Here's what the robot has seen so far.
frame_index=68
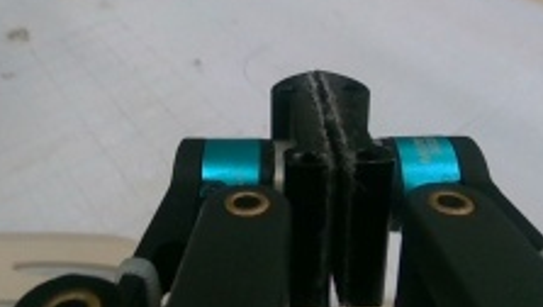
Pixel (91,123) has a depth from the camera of 13.1 inches.
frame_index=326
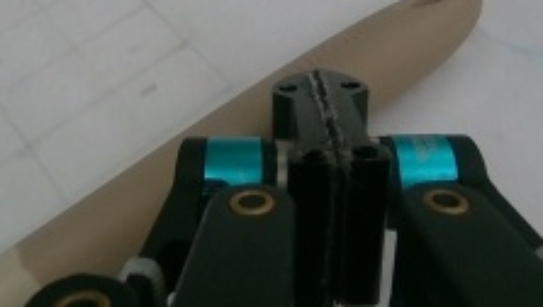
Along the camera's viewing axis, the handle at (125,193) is 3.9 inches out.
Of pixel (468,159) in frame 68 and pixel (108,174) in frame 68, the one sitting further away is pixel (108,174) in frame 68.
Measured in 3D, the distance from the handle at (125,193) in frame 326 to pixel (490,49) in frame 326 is 3.9 inches.
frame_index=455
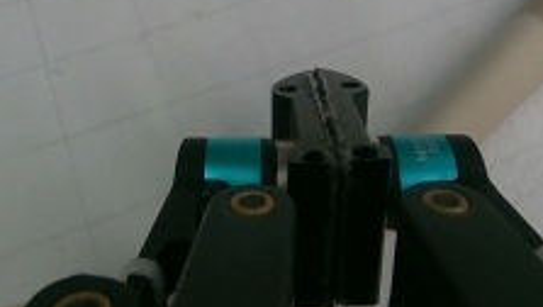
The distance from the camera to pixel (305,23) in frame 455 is 5.0 inches.
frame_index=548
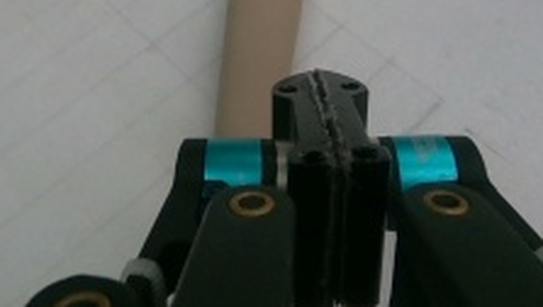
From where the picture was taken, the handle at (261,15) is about 6.3 inches away.
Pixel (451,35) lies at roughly 6.5 inches from the camera.
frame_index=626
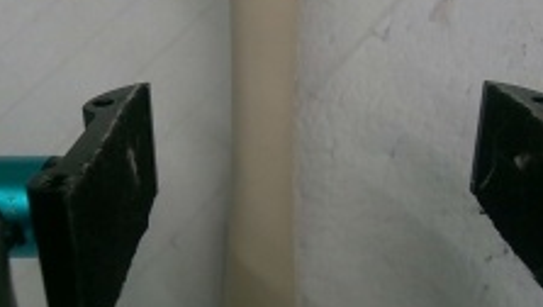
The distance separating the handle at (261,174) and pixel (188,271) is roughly 1.1 inches.
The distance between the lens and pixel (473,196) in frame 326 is 2.6 inches.
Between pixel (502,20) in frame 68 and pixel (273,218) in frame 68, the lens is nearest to pixel (273,218) in frame 68.
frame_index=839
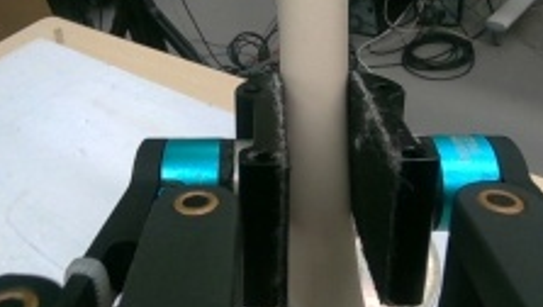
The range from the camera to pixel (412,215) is 3.1 inches.
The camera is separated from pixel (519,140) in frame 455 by 4.8 inches.
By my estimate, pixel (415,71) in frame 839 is 64.6 inches from the camera.
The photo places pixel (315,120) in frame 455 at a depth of 3.2 inches.
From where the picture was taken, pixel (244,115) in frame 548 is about 5.8 inches away.
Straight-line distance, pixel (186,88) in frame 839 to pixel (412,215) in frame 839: 22.6 inches.
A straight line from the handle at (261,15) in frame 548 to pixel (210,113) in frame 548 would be 1.4 inches long.
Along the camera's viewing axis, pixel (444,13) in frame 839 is 69.4 inches out.
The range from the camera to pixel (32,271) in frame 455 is 4.2 inches.
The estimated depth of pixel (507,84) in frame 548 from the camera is 6.2 inches.
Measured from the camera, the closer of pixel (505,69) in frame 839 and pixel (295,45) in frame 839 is pixel (295,45) in frame 839.
